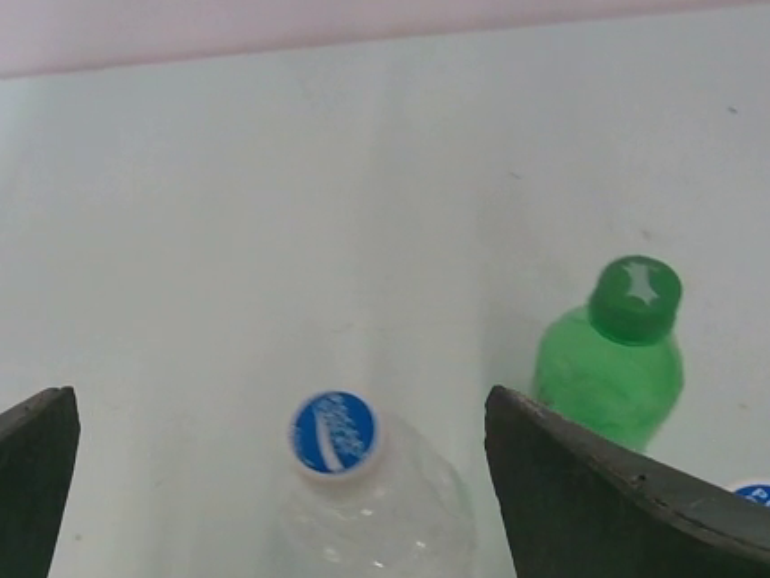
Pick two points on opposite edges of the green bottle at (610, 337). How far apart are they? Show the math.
Actual span ≈ 5.3 cm
Edges: (564, 315), (683, 374)
Span in the image = sqrt((683 - 564)^2 + (374 - 315)^2) = 133 px
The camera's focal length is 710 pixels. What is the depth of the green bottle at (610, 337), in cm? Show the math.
Depth = focal length * actual span / span in the image = 710 * 5.3 / 133 = 28.3 cm
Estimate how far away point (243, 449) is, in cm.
43.6
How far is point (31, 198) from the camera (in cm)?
60.6
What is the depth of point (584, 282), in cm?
45.4
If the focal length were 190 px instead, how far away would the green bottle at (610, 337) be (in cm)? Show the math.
Depth = focal length * actual span / span in the image = 190 * 5.3 / 133 = 7.6 cm
